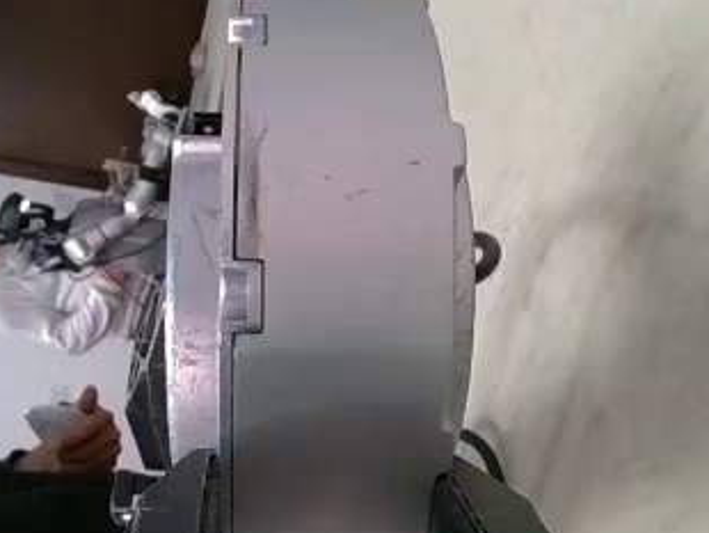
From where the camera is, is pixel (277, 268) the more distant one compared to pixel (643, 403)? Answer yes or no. No.
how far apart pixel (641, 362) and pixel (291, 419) 6.9 inches.
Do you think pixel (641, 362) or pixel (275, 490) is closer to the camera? Pixel (275, 490).
